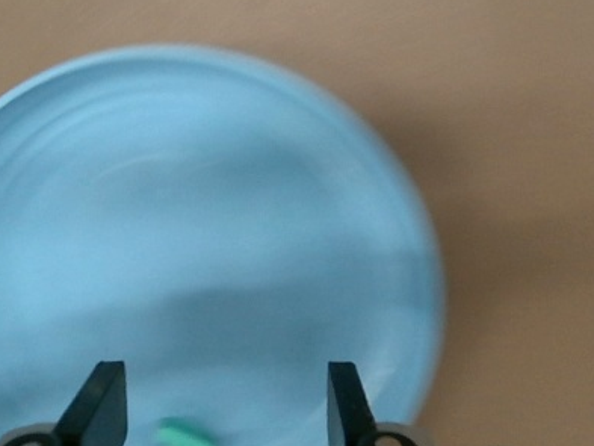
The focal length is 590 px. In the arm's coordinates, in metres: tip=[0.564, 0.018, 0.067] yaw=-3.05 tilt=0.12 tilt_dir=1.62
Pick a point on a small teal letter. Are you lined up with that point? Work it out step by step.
Small teal letter: at (185, 443)
Spot straight below the gripper: (236, 290)
Offset right in the picture ≈ -0.023 m
Offset up in the picture ≈ -0.065 m
Picture right, in the arm's axes = (cos(yaw), sin(yaw)) = (cos(-3.05), sin(-3.05)) = (-0.996, -0.091)
Picture up, in the arm's axes = (-sin(yaw), cos(yaw)) = (0.091, -0.996)
Move = offset right × picture right + offset up × picture up = -0.023 × (-0.996, -0.091) + (-0.065) × (0.091, -0.996) = (0.017, 0.067) m
New position = tip + move = (0.564, 0.018) + (0.017, 0.067) = (0.581, 0.085) m
Distance to move = √(0.017² + 0.067²) = 0.069 m
Lined up (within 0.02 m)? 0.069 ≥ 0.02, so no
